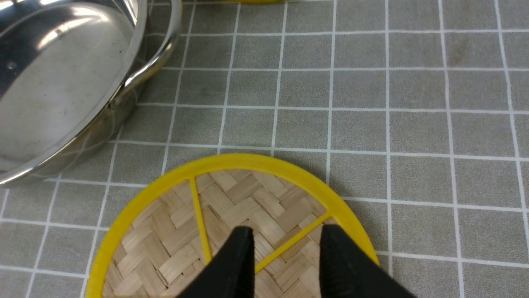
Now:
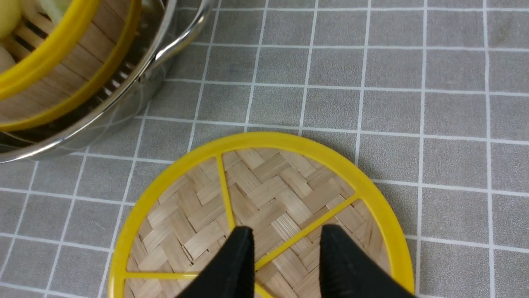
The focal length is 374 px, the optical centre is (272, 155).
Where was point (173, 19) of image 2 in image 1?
[142, 45]
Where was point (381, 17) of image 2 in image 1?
[345, 40]
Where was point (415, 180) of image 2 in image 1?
[384, 197]
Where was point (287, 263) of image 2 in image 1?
[261, 284]
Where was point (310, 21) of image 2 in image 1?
[278, 45]
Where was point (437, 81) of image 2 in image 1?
[400, 101]
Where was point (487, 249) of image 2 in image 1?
[455, 262]
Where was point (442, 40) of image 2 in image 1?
[405, 61]
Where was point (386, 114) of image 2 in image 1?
[354, 133]
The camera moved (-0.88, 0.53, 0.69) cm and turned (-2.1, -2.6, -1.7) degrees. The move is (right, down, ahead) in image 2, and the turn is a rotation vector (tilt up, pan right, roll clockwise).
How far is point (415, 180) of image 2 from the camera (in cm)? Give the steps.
Match in image 1: (384, 197)
Lens distortion: small
Corrected for the turn = (384, 197) rotated by (2.1, 2.6, 1.7) degrees = (401, 187)
Disparity in x = 401 - 415 = -14 px
Pixels from centre = 401 - 272 = 129 px
Depth = (focal length · move right - pixels from centre · move ahead) / disparity = (374 · (-0.88) - 129 · 0.69) / (-14) = (-329.12 - 89.01) / (-14) = -418.13 / (-14) = 29.9 cm
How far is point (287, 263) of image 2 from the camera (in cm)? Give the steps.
Match in image 1: (261, 284)
Lens distortion: small
Corrected for the turn = (261, 284) rotated by (2.1, 2.6, 1.7) degrees = (274, 269)
Disparity in x = 274 - 287 = -13 px
Pixels from centre = 274 - 272 = 2 px
Depth = (focal length · move right - pixels from centre · move ahead) / disparity = (374 · (-0.88) - 2 · 0.69) / (-13) = (-329.12 - 1.38) / (-13) = -330.5 / (-13) = 25.4 cm
